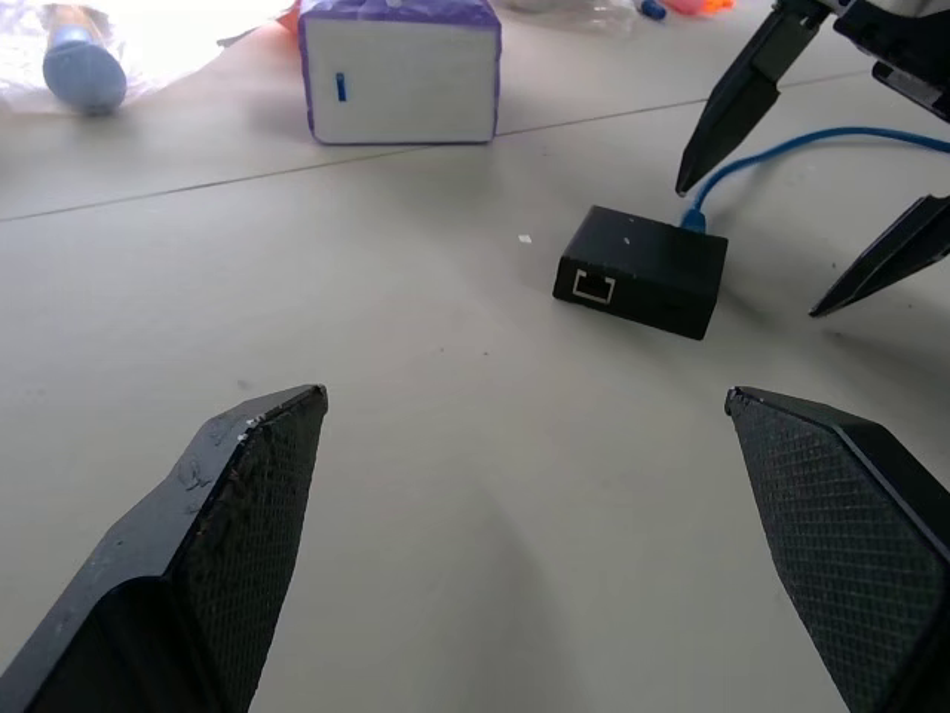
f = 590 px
open gripper how much for the small black box? A rough figure will do. Answer: roughly 55 mm
the depth at the small black box? A rough figure will do. Answer: roughly 210 mm
